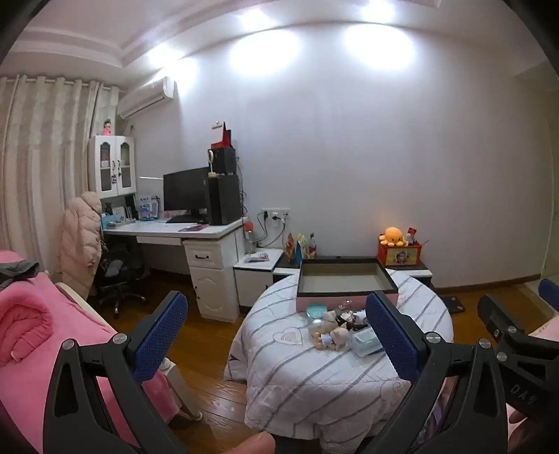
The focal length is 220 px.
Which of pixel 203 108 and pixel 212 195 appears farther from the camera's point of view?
pixel 203 108

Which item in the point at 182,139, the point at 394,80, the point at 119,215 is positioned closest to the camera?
the point at 394,80

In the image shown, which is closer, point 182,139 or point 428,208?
point 428,208

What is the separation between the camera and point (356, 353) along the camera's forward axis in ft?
1.19

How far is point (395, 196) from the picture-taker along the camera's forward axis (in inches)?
59.82

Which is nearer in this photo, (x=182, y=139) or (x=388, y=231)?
(x=388, y=231)

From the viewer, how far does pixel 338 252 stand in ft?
5.72

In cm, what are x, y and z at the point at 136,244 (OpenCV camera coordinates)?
(-156.3, 16.5, 207.2)

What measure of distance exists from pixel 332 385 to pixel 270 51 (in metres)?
2.24

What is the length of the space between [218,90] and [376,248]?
200.8 centimetres

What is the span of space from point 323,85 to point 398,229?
128.9 cm

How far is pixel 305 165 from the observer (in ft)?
5.43

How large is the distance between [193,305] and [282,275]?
0.92 metres

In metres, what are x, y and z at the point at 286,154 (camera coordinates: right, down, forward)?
(0.096, -0.609, 1.673)

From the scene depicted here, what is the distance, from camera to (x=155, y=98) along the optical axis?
1737 mm

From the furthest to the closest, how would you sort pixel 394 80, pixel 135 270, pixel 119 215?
1. pixel 119 215
2. pixel 135 270
3. pixel 394 80

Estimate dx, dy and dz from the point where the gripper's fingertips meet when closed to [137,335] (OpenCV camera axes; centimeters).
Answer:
(-5.7, 0.9, -6.2)

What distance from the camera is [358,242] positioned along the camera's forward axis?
1680mm

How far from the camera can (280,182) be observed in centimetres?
174.1

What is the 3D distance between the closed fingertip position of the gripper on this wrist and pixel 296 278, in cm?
62.6

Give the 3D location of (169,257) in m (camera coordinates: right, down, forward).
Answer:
(-1.222, 0.321, 2.292)

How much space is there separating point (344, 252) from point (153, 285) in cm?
205.7

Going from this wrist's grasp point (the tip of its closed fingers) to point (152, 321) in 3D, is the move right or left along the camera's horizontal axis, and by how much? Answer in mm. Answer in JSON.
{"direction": "left", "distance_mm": 54}

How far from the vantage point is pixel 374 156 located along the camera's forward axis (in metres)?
1.49

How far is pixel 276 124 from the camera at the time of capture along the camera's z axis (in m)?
1.63

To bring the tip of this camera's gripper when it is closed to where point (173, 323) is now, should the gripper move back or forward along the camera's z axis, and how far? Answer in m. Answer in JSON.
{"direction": "back", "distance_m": 0.039}

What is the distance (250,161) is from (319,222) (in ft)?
2.54
